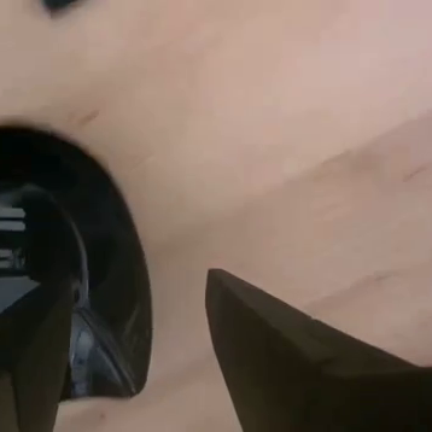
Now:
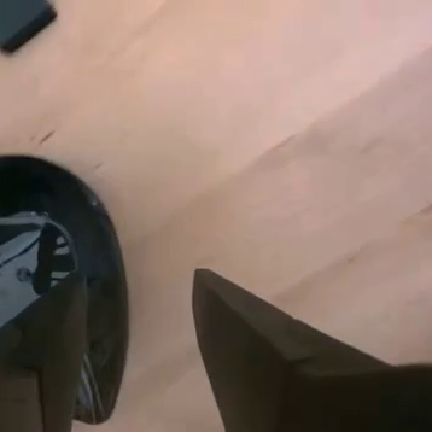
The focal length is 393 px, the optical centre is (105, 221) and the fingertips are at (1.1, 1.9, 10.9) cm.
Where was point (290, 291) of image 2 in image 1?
[316, 303]
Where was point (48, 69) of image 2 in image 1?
[96, 42]
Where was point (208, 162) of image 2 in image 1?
[255, 169]
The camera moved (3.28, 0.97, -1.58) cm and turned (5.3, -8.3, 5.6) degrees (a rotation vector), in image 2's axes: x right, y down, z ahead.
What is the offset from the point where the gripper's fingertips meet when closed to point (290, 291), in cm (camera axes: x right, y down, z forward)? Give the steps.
Match in image 1: (316, 303)
Lens distortion: small
Corrected for the turn = (316, 303) rotated by (-5.3, 8.3, -5.6) degrees = (412, 325)
Parallax in x = 412 - 290 = 122 px
Pixels from centre = 412 - 105 = 307 px
Depth = (focal length × move right - pixels from centre × move ahead) / parallax = (393 × 3.28 - 307 × (-1.58)) / 122 = (1289.04 - (-485.06)) / 122 = 1774.1 / 122 = 14.5 cm
Right of the camera = (x - centre x) × depth / focal length = (290 - 105) × 14.5 / 393 = 6.8 cm
Down from the camera = (y - centre y) × depth / focal length = (291 - 221) × 14.5 / 393 = 2.6 cm
Offset = (right, down, depth) - fingertips = (6.8, 2.6, 14.5) - (1.1, 1.9, 10.9) = (5.7, 0.7, 3.6) cm
Is that point where the fingertips would close? no
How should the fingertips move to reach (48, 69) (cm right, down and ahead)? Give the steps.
Match in image 1: (96, 42)
Lens distortion: small
Corrected for the turn = (96, 42) rotated by (-5.3, 8.3, -5.6) degrees = (137, 83)
Parallax in x = 137 - 48 = 89 px
Pixels from centre = 137 - 105 = 32 px
Depth = (focal length × move right - pixels from centre × move ahead) / parallax = (393 × 3.28 - 32 × (-1.58)) / 89 = (1289.04 - (-50.56)) / 89 = 1339.6 / 89 = 15.1 cm
Right of the camera = (x - centre x) × depth / focal length = (48 - 105) × 15.1 / 393 = -2.2 cm
Down from the camera = (y - centre y) × depth / focal length = (69 - 221) × 15.1 / 393 = -5.8 cm
Offset = (right, down, depth) - fingertips = (-2.2, -5.8, 15.1) - (1.1, 1.9, 10.9) = (-3.3, -7.7, 4.2) cm
Is that point where the fingertips would close? no
